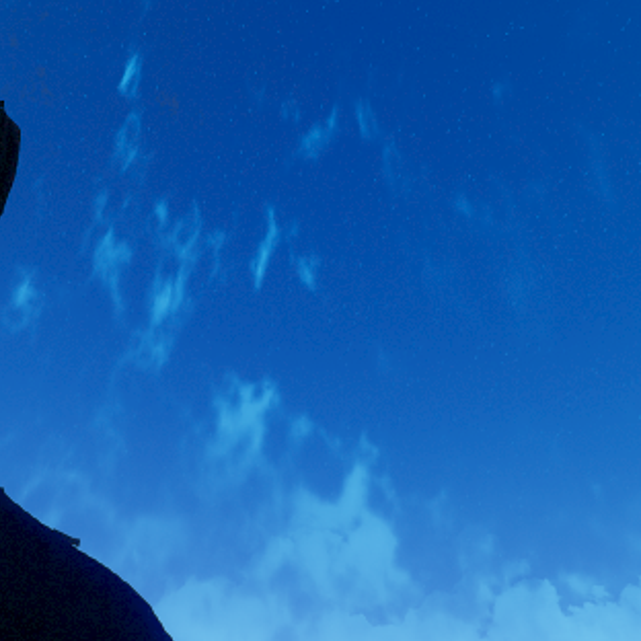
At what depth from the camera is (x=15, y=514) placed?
703 inches

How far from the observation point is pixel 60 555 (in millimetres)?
18909

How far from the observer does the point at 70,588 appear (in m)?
17.9

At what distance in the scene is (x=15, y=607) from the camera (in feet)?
50.8

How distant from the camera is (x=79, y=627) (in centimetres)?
1682

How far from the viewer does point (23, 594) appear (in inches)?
634

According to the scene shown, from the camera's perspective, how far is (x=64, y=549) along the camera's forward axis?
19414 millimetres

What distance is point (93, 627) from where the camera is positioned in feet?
56.2

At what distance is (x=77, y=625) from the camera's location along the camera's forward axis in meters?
16.8
